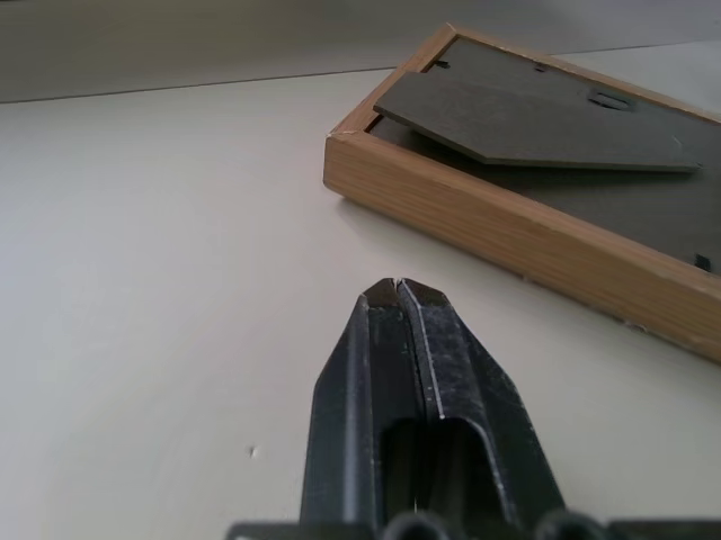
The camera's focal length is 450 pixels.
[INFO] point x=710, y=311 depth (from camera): 12.4 cm
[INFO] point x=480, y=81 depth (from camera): 18.9 cm
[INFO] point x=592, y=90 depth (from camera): 19.8 cm
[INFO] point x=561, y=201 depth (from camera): 13.6 cm
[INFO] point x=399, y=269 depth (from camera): 14.6 cm
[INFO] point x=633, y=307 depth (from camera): 13.4 cm
